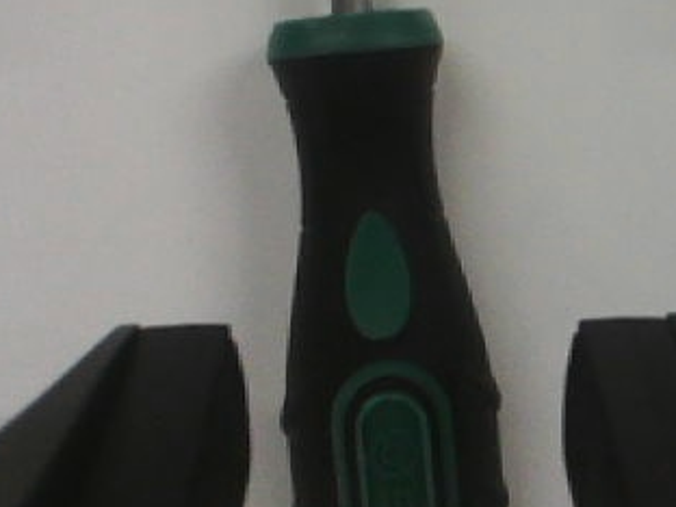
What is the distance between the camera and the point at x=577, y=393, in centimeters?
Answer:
10.7
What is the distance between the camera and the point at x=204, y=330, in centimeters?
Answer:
11.1
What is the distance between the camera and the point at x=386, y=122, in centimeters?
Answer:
14.5
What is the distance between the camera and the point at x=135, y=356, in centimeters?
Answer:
10.7
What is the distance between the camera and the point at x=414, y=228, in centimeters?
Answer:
14.8
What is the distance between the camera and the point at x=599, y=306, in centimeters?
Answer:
17.7
